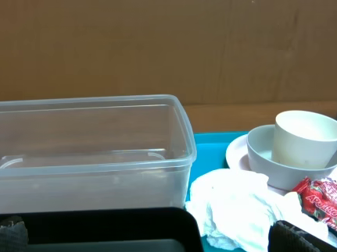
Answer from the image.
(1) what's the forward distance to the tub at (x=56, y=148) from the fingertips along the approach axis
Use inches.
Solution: Approx. 12.4 inches
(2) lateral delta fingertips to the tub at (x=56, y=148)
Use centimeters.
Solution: 16.1 centimeters left
